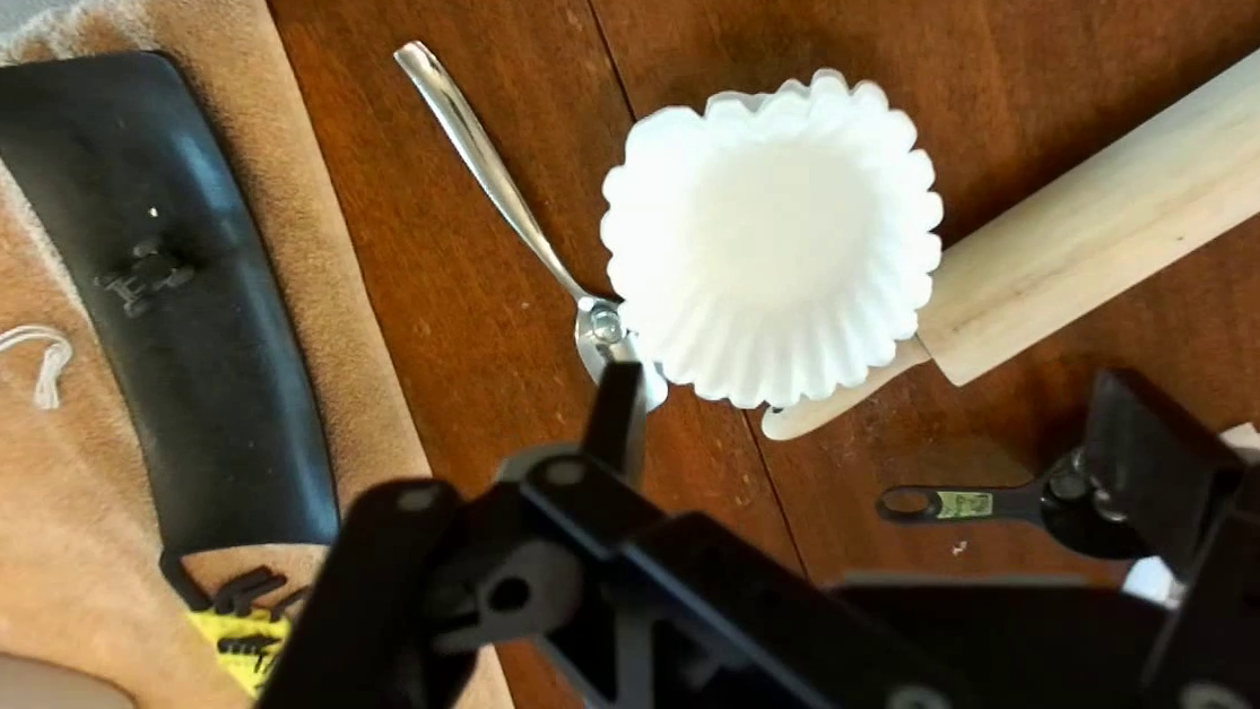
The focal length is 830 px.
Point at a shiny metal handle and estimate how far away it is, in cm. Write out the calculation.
Position in the image: (446, 102)
Endpoints: (407, 44), (578, 300)
Apparent size = √((578 - 407)² + (300 - 44)²) = 308 px
True size ≈ 14.1 cm
Depth = focal length · true size / apparent size = 830 · 14.1 / 308 = 38.0 cm
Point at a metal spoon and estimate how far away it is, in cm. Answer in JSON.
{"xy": [602, 337], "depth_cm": 42.1}
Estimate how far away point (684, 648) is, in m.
0.095
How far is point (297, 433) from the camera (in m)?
0.434
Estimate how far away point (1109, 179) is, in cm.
34.5
